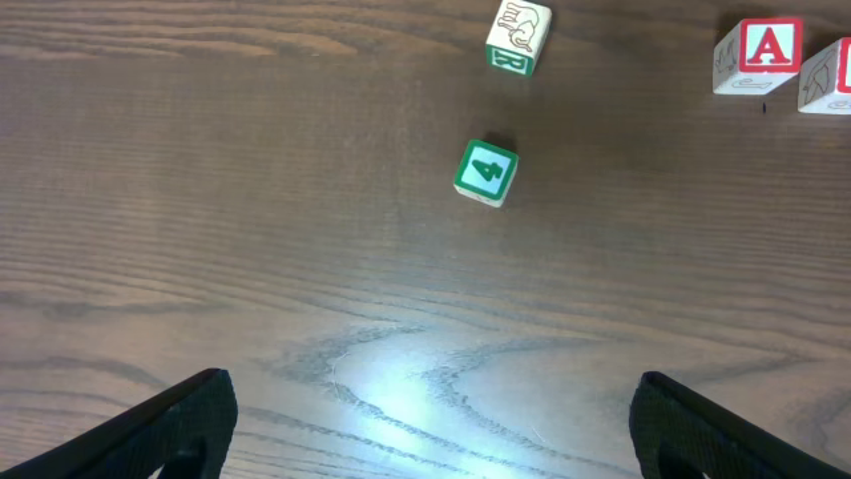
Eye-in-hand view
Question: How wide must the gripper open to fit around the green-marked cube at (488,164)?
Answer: 3.1 cm.

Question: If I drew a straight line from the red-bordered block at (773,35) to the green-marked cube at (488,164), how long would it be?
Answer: 16.3 cm.

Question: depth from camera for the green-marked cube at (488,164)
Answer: 24.8 cm.

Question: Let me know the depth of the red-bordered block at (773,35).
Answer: 22.7 cm.

